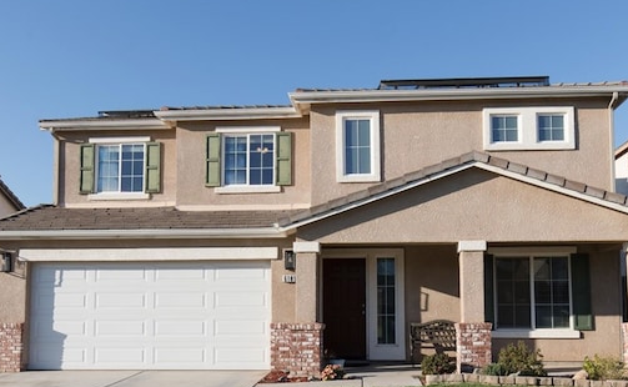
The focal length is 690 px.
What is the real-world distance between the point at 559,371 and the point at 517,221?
126 inches

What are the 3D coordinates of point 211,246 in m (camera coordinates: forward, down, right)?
(14.16, 1.09, -2.11)

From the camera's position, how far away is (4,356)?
1418 cm

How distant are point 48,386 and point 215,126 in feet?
21.6

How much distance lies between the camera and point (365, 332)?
1496 centimetres

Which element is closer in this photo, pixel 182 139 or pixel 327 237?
pixel 327 237

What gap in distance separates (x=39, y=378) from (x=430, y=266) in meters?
8.18

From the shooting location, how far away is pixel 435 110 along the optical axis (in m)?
14.9

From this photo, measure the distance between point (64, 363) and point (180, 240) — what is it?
357 centimetres

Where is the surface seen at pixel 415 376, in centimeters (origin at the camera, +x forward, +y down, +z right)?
(1234, 330, 183)

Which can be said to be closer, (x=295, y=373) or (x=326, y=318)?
(x=295, y=373)

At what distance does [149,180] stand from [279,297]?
4453 millimetres

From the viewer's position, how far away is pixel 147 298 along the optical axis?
47.1 feet

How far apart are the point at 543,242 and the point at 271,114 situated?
6503mm

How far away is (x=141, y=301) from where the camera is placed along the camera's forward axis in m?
14.4

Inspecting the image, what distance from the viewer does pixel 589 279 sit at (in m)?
14.3

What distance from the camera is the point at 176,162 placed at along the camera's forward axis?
1586cm

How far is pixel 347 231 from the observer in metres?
12.8

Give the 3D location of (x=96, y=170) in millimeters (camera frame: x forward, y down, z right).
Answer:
(16262, -542, -5110)

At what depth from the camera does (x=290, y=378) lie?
40.6 ft
